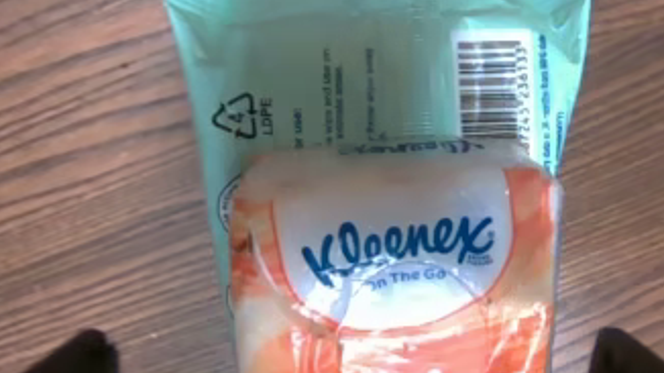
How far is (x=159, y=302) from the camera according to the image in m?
0.253

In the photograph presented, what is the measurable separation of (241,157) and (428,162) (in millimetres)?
37

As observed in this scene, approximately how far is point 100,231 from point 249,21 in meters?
0.145

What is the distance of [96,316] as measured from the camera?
254mm

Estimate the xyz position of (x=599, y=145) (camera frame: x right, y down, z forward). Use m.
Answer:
(0.098, -0.015, 0.240)

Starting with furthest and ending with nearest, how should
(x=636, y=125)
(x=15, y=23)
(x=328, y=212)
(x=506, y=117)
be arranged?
(x=636, y=125), (x=15, y=23), (x=506, y=117), (x=328, y=212)

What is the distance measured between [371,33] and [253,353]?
0.060 m

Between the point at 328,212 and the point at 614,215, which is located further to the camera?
the point at 614,215

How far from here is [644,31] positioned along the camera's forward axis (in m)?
0.226

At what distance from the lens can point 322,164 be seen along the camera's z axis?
0.107m

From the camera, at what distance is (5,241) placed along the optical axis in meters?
0.241

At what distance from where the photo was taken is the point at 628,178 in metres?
0.245

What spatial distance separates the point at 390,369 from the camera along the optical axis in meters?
0.111

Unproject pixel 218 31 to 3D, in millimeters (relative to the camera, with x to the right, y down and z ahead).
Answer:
(-21, -29, 122)

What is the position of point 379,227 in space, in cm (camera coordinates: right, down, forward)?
(0.7, 0.6, 10.2)

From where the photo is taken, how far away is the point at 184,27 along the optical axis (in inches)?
4.75

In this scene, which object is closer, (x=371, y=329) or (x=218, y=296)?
(x=371, y=329)

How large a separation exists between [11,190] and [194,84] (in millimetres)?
145

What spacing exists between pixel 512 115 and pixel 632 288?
0.171 meters

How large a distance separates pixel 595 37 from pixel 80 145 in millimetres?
183

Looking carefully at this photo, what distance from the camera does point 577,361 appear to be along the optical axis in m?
0.087

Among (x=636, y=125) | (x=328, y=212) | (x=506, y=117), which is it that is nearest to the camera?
(x=328, y=212)

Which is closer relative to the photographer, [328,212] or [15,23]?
[328,212]
